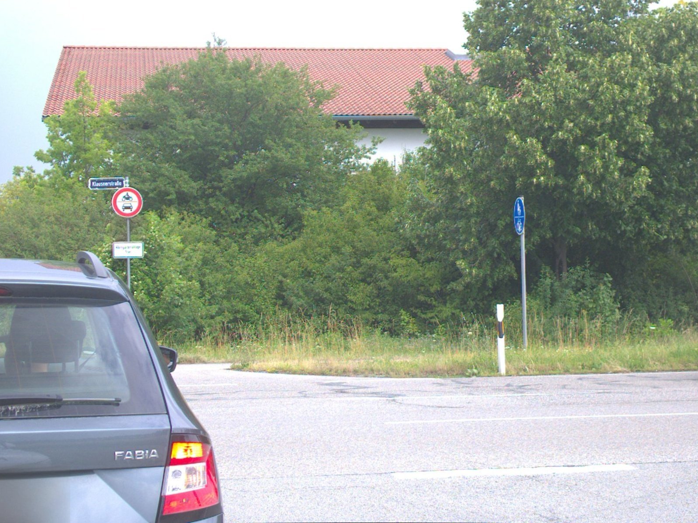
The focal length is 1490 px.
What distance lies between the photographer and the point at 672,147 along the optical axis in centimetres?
2948

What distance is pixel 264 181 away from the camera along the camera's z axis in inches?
1424

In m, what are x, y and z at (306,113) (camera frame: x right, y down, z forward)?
(-1.02, -3.52, 35.70)

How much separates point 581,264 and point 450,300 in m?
5.08

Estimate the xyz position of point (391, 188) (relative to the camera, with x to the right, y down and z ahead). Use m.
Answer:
(1.02, -1.76, 36.27)

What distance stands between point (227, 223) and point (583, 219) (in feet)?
34.4

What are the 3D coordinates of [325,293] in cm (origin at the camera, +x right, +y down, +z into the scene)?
(-52, 69, 3305)

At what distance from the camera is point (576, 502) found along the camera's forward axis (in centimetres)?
884

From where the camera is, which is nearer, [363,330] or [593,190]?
[593,190]

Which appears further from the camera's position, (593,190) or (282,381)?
(593,190)

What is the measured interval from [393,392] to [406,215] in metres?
17.4

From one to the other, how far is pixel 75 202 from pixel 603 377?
56.9 feet

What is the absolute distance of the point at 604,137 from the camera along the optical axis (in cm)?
2862

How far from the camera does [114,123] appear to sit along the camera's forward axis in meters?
41.1

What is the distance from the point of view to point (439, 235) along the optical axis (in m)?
30.7

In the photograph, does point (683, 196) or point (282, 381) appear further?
point (683, 196)

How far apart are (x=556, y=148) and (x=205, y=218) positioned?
9.35m

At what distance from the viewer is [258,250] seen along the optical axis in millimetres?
35326

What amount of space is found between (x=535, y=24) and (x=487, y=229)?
423 centimetres

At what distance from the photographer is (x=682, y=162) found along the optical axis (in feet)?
101

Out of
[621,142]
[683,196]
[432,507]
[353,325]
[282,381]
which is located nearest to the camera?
[432,507]

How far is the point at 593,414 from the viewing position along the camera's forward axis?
14.6m

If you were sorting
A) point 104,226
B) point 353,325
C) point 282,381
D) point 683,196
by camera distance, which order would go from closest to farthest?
point 282,381
point 683,196
point 353,325
point 104,226
